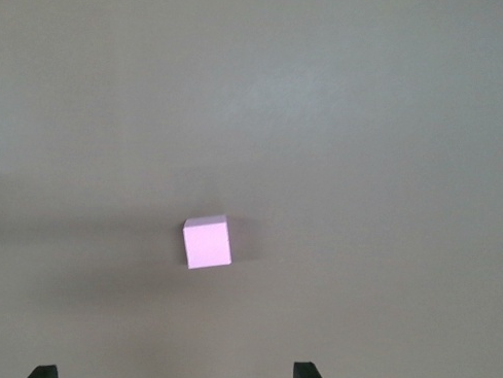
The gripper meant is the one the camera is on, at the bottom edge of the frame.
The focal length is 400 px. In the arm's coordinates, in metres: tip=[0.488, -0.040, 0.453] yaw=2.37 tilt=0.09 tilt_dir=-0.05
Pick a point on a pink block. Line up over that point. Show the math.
Pink block: at (206, 234)
Going straight down, the gripper lands at: (213, 211)
Error right in the picture ≈ -0.009 m
Error up in the picture ≈ -0.024 m
Picture right, in the arm's axes = (cos(yaw), sin(yaw)) = (cos(2.37), sin(2.37)) = (-0.717, 0.697)
Picture up, in the arm's axes = (-sin(yaw), cos(yaw)) = (-0.697, -0.717)
Move = error right × picture right + error up × picture up = -0.009 × (-0.717, 0.697) + (-0.024) × (-0.697, -0.717) = (0.023, 0.011) m
Target = tip + move = (0.488, -0.040) + (0.023, 0.011) = (0.511, -0.029) m
Distance to move = √(0.023² + 0.011²) = 0.025 m
Lined up already (within 0.02 m)? 0.025 ≥ 0.02, so no
